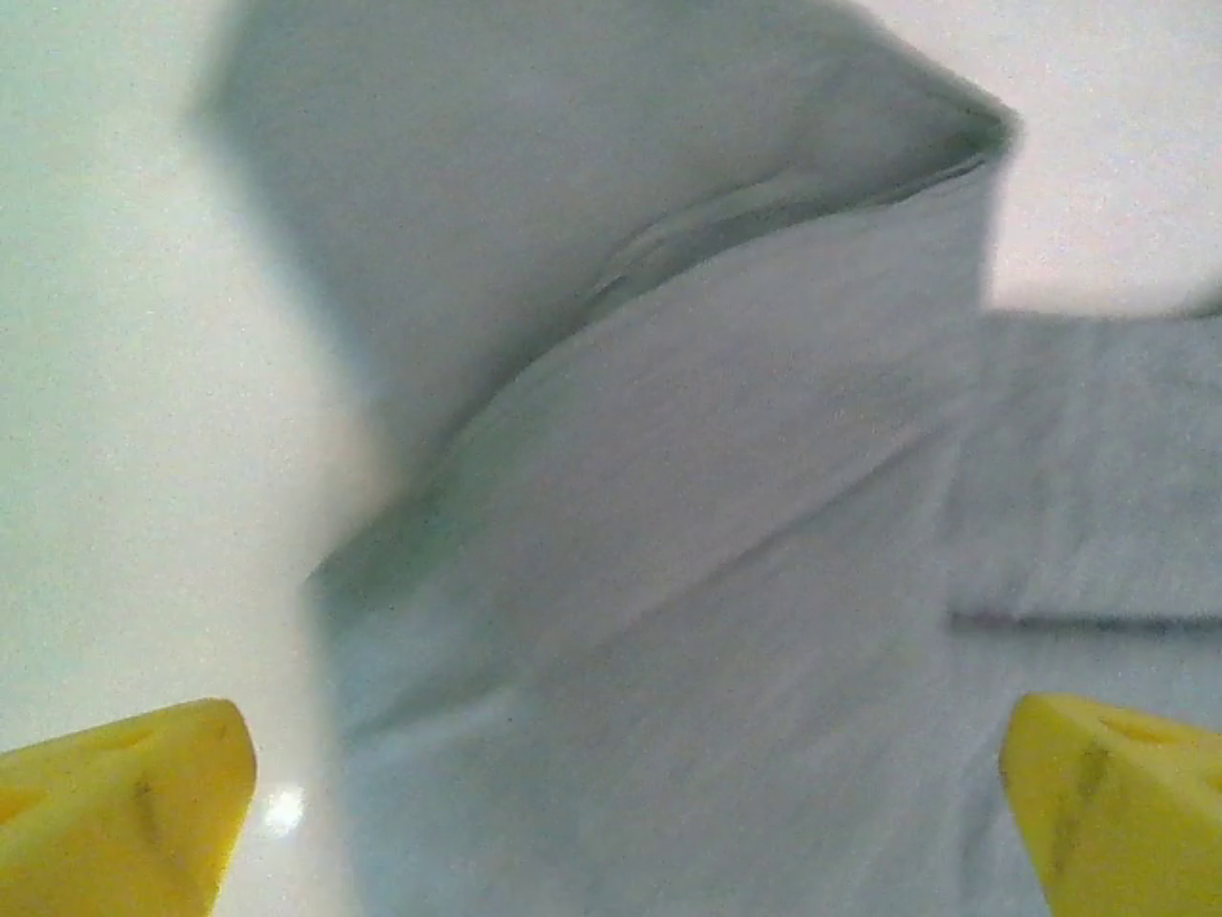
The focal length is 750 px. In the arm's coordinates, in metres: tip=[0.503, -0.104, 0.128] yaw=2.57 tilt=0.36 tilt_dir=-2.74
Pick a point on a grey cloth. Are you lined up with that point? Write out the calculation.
Grey cloth: pixel (1083, 507)
Spot straight below the gripper: (540, 532)
Gap right in the picture: about 0.161 m
Gap up in the picture: about -0.002 m
Picture right, in the arm's axes = (cos(yaw), sin(yaw)) = (cos(2.57), sin(2.57)) = (-0.841, 0.541)
Picture up, in the arm's axes = (-sin(yaw), cos(yaw)) = (-0.541, -0.841)
Move = gap right * picture right + gap up * picture up = 0.161 * (-0.841, 0.541) + (-0.002) * (-0.541, -0.841) = (-0.134, 0.089) m
Goal = tip + move = (0.503, -0.104) + (-0.134, 0.089) = (0.369, -0.015) m
Distance to move = sqrt((-0.134)^2 + 0.089^2) = 0.161 m
Lined up (within 0.02 m)? 0.161 >= 0.02, so no
